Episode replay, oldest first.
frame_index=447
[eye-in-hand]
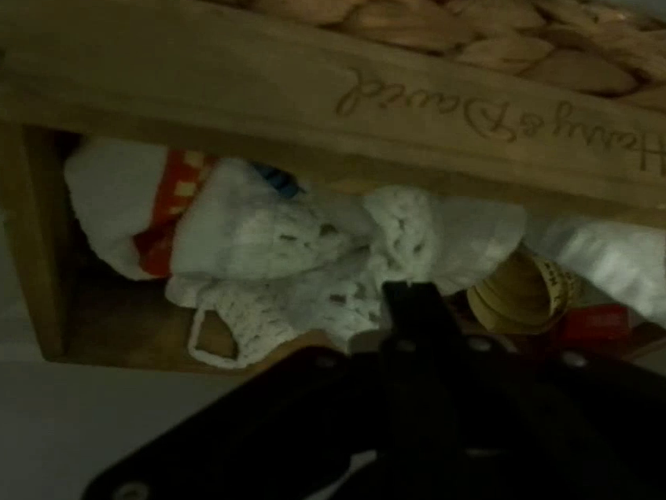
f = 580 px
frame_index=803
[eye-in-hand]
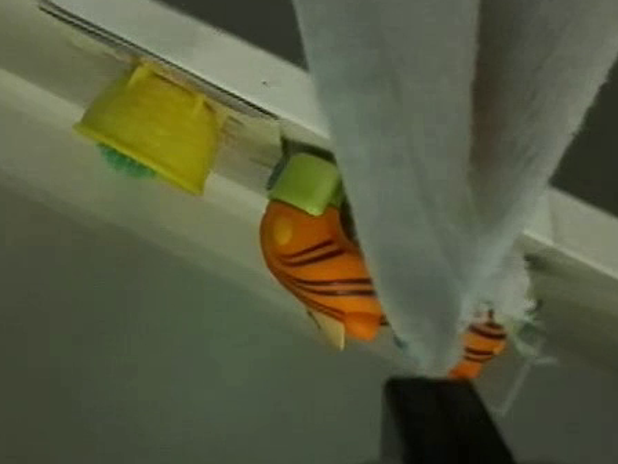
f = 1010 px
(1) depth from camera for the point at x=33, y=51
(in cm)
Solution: 53.8 cm.
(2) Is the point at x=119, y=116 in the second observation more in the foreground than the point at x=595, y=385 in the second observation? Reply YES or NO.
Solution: YES.
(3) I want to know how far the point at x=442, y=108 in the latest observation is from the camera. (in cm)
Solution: 17.2 cm.
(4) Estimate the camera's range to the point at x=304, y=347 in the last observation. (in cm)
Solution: 74.8 cm.
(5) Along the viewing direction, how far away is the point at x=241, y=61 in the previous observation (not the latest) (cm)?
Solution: 15.2 cm.
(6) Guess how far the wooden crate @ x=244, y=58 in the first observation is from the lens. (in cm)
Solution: 15.3 cm.
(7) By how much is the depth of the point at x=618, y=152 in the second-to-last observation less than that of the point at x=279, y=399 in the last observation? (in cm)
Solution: 55.5 cm.
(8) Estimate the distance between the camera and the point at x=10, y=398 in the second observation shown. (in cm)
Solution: 74.4 cm.
